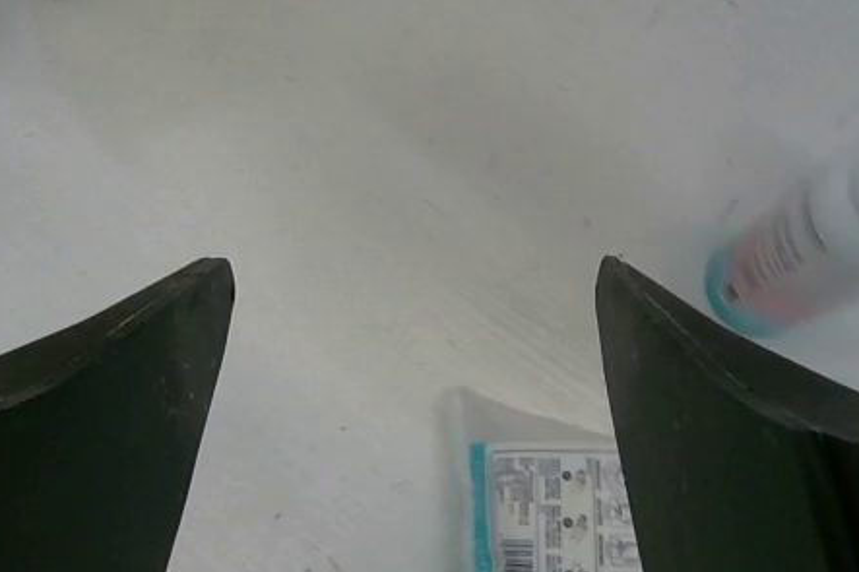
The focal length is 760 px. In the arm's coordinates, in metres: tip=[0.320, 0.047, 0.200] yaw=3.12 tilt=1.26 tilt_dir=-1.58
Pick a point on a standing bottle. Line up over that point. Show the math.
Standing bottle: at (852, 231)
Spot straight below the gripper: (440, 391)
Gap right in the image ≈ 0.121 m
Gap up in the image ≈ 0.031 m
Image right, in the arm's axes = (cos(yaw), sin(yaw)) = (cos(3.12), sin(3.12)) = (-1.000, 0.022)
Image up, in the arm's axes = (-sin(yaw), cos(yaw)) = (-0.022, -1.000)
Move = gap right * image right + gap up * image up = 0.121 * (-1.000, 0.022) + 0.031 * (-0.022, -1.000) = (-0.122, -0.028) m
New position = tip + move = (0.320, 0.047) + (-0.122, -0.028) = (0.198, 0.019) m
Length of the move = sqrt((-0.122)^2 + (-0.028)^2) = 0.125 m
Already lined up (within 0.02 m)? 0.125 >= 0.02, so no
